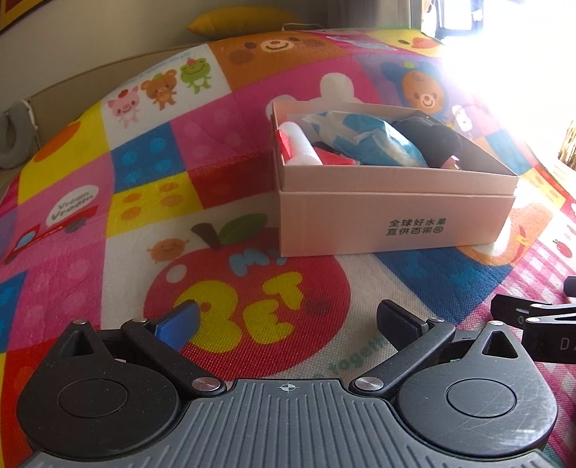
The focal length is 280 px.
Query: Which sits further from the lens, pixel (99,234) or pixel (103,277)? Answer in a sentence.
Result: Out of pixel (103,277) and pixel (99,234), the one further from the camera is pixel (99,234).
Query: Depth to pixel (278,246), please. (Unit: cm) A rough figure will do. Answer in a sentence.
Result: The image puts pixel (278,246) at a depth of 21 centimetres.
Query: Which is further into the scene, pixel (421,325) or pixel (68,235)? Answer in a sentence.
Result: Of pixel (421,325) and pixel (68,235), the one farther from the camera is pixel (68,235).
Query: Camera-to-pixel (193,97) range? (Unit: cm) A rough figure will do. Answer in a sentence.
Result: The distance from the camera to pixel (193,97) is 34 centimetres.
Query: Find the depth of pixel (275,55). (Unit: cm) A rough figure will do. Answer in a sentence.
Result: The camera is separated from pixel (275,55) by 35 centimetres.
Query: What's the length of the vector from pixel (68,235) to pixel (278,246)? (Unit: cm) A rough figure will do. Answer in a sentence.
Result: The Euclidean distance from pixel (68,235) to pixel (278,246) measures 22 centimetres.
